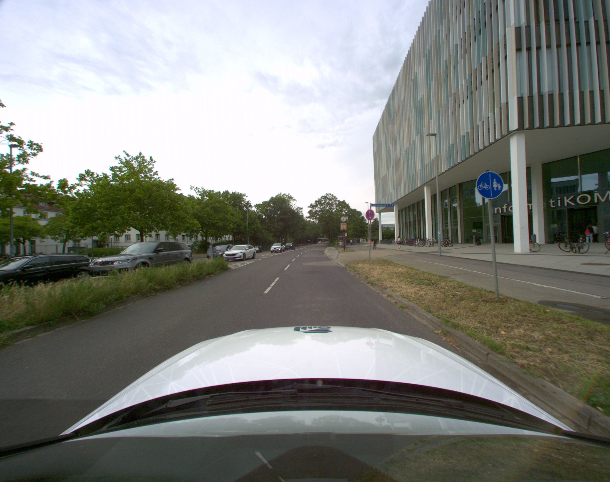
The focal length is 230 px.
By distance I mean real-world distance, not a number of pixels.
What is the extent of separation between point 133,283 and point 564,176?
43.2 m

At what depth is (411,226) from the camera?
48597mm

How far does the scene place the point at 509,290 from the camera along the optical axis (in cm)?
589

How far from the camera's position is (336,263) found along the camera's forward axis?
1669 cm

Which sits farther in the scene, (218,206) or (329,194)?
(329,194)

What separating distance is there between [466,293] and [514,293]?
1214 millimetres

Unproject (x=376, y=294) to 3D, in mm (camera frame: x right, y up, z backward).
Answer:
(1965, -1578, -6623)

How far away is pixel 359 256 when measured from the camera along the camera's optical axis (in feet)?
69.8

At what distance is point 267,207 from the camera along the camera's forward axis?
6366 centimetres

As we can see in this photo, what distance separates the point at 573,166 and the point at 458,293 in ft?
102

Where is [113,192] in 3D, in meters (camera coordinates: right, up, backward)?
(-20.89, 5.00, -24.37)

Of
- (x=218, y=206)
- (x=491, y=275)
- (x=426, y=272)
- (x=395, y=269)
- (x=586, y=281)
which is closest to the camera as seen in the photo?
(x=586, y=281)

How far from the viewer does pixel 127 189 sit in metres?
23.6

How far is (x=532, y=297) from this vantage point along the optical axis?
5.15m

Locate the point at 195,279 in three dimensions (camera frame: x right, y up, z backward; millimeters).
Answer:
(-4789, -1654, -9591)

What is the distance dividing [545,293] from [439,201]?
11.8 m

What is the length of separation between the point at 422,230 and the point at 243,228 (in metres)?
35.0

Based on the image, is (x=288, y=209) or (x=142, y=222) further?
(x=288, y=209)

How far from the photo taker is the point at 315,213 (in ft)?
233

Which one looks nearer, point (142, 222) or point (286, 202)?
point (142, 222)

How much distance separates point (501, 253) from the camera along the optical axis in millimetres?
16294

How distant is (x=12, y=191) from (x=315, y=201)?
59.0m

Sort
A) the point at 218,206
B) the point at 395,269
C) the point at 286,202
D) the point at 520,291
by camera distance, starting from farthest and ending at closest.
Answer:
the point at 286,202, the point at 218,206, the point at 395,269, the point at 520,291
